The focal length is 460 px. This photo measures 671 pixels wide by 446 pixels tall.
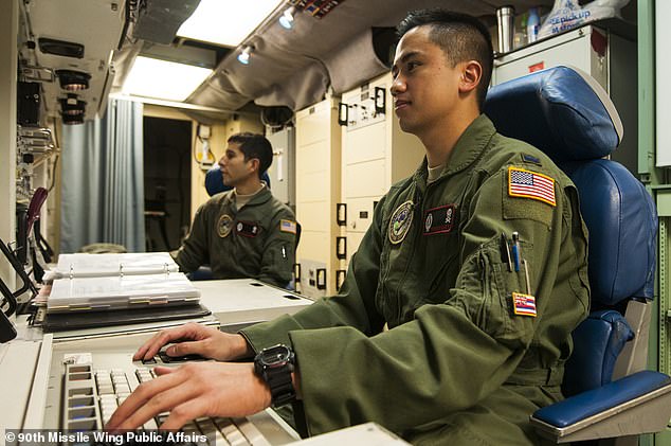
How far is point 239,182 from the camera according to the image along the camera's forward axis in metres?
2.62

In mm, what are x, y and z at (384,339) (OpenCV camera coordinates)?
(75, 178, 705)

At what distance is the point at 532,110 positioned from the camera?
3.46ft

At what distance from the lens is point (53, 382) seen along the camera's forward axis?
2.42 ft

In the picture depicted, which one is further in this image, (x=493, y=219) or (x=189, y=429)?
(x=493, y=219)

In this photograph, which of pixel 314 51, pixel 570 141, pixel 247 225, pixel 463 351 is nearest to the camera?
pixel 463 351

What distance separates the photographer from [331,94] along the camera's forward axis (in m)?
3.69

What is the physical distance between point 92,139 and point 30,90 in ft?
10.4

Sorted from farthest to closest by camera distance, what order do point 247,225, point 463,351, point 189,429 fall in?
point 247,225 > point 463,351 > point 189,429

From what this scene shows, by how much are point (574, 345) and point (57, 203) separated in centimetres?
474

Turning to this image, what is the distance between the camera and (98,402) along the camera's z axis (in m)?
0.65

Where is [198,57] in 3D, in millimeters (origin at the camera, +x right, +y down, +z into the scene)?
(-1173, -1413, 3949)

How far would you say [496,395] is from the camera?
854 millimetres

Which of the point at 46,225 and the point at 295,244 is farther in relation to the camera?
the point at 46,225

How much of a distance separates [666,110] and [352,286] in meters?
1.42

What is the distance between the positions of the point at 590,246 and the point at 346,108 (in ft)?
8.92

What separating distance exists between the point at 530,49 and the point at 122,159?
3853 millimetres

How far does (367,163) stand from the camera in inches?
129

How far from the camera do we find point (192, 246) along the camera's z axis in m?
2.68

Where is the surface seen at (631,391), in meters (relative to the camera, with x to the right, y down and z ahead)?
(0.54, 0.31, 0.84)

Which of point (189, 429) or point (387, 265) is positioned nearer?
point (189, 429)

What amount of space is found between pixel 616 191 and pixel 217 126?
16.3 feet

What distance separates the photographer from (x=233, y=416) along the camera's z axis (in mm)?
600
